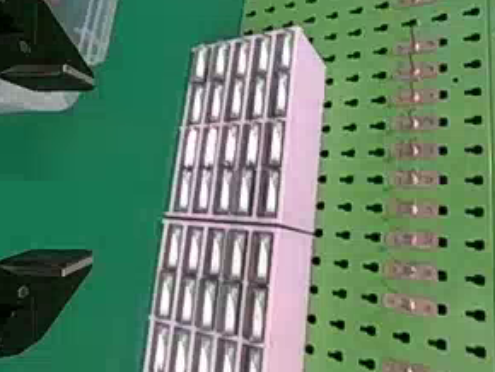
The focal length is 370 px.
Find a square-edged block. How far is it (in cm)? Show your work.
Location: (248, 161)
Edges: (240, 220), (258, 36)
Size in pixels = sqrt((258 - 240)**2 + (220 - 36)**2) = 185 px
Physical size ~ 32.3 cm
Distance from the camera = focal length * physical size / size in pixels = 370 * 32.3 / 185 = 64.6 cm
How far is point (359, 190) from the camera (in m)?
0.66
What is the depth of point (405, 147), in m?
0.63
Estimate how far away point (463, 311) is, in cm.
53.9
